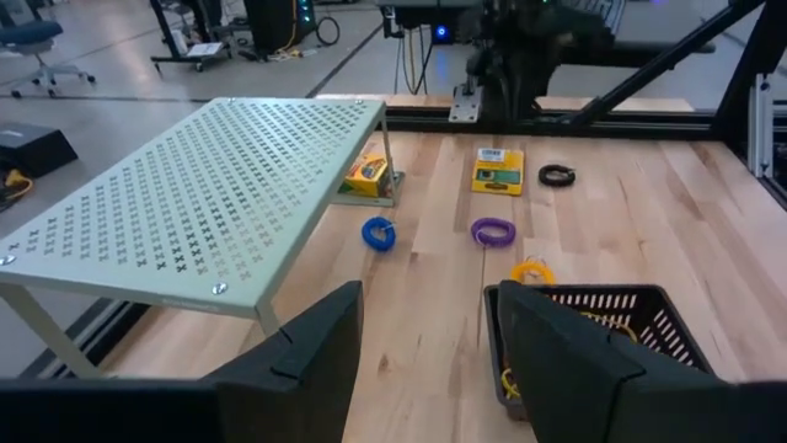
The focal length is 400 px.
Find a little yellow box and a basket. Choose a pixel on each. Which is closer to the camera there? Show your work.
Little yellow box: pixel (498, 171), depth ≈ 60.5 cm
Basket: pixel (635, 305), depth ≈ 35.6 cm
Comparison: 35.6 < 60.5
Answer: basket
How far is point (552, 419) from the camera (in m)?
0.078
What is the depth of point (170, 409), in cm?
3.5
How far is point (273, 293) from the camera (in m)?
0.253
